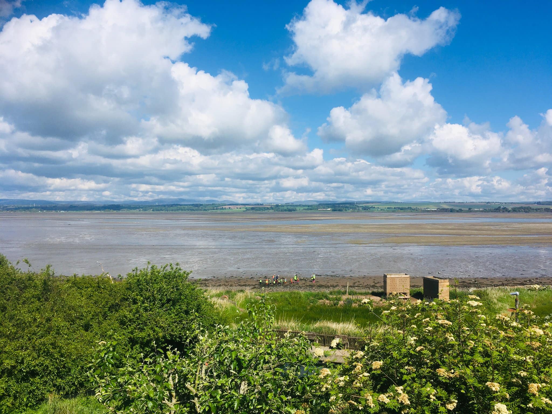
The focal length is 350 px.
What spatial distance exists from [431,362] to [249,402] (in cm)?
320

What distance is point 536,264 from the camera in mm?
47938

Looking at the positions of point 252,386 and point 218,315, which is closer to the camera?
point 252,386

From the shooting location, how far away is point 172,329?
1381cm

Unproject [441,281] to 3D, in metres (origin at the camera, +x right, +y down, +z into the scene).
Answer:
(11.26, 5.07, 23.61)

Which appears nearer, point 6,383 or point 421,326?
point 421,326

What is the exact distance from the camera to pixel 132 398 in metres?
5.57

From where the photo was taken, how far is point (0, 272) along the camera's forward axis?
60.7 ft

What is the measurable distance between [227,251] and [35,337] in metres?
49.8

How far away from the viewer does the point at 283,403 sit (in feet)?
20.8

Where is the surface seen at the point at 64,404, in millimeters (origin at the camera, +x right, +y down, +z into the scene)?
(-6576, 6149, 10789)

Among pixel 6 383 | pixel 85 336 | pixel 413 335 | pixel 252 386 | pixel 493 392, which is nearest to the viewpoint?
pixel 493 392

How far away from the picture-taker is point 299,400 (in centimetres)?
656

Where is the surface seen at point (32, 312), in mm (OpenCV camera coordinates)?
(-9070, 3930, 12938)

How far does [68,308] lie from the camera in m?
13.5

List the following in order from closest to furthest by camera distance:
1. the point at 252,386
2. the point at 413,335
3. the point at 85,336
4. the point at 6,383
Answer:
the point at 252,386, the point at 413,335, the point at 6,383, the point at 85,336

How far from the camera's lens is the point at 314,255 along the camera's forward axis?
185 feet

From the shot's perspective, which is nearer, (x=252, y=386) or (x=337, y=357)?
(x=252, y=386)

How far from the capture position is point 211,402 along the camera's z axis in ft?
18.2

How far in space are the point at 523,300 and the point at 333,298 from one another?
1335 cm

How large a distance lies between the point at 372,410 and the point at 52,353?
10.8 meters

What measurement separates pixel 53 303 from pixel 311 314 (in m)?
14.8

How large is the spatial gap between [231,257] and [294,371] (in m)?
49.4
